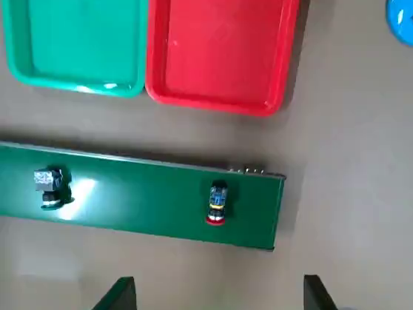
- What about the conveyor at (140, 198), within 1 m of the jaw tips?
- yep
